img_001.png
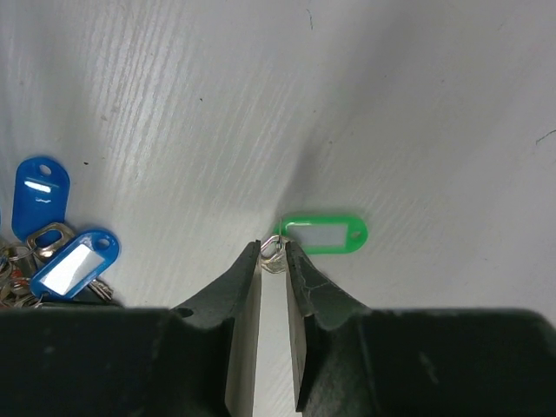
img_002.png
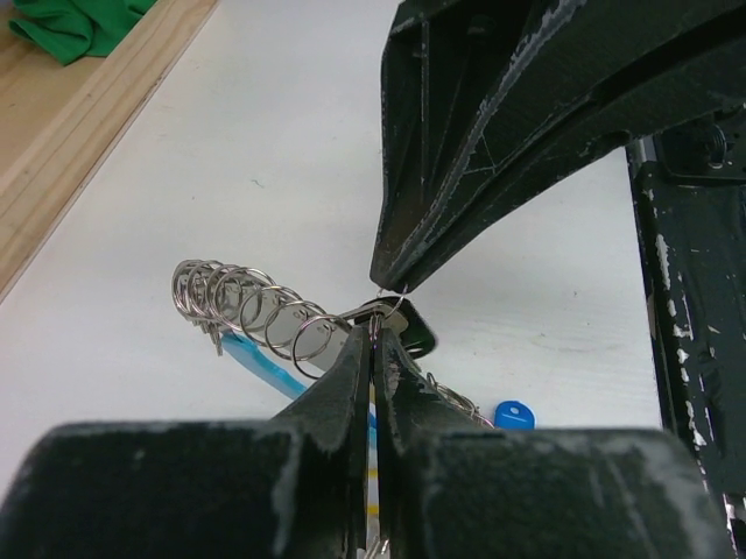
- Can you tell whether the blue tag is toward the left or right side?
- right
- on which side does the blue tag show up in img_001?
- left
